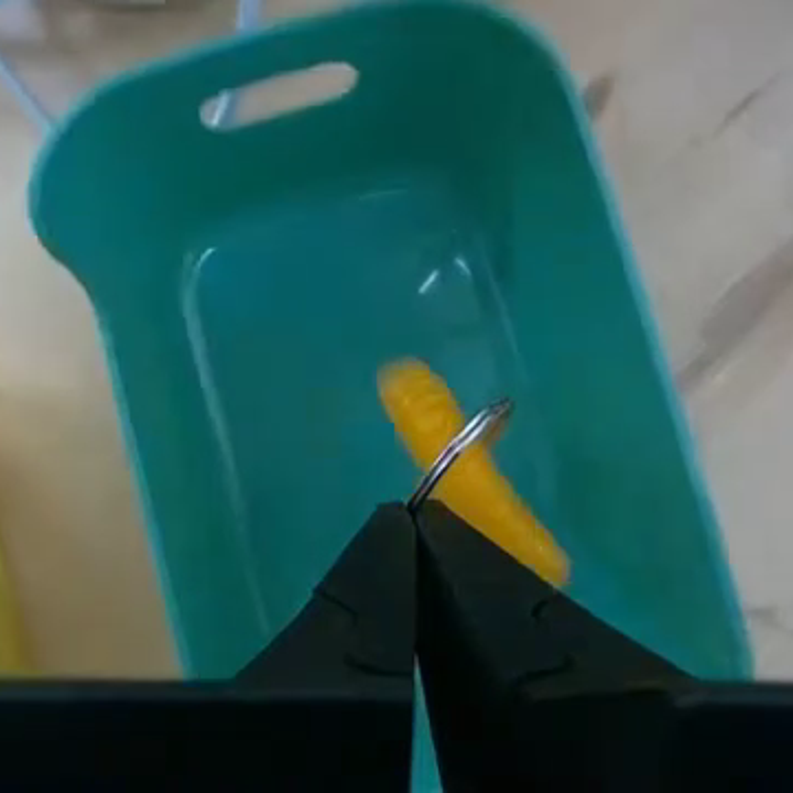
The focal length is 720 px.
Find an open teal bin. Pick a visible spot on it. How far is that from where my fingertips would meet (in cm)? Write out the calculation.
Where the fingertips would meet: at (414, 528), depth ≈ 11.0 cm
Open teal bin: at (364, 331), depth ≈ 18.4 cm
Forward = object depth − fingertip depth = 18.4 − 11.0 = 7.4 cm
Right of the fingertips ≈ -0.6 cm
Down from the fingertips ≈ -3.8 cm
Total distance = √(forward² + right² + down²) = √(7.4² + (-0.6)² + (-3.8)²) = 8.3 cm
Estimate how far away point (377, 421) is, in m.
0.183
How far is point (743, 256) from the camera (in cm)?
18.3
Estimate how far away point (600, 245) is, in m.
0.130
